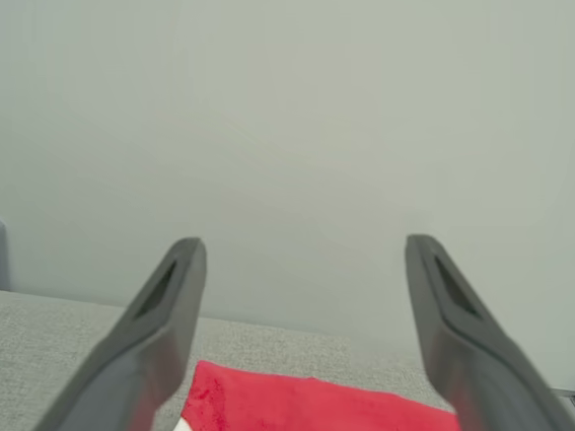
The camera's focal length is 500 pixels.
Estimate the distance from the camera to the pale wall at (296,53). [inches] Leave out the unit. 21.2
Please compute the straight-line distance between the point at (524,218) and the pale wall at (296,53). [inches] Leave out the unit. 15.1
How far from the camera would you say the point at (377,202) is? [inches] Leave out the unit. 25.3
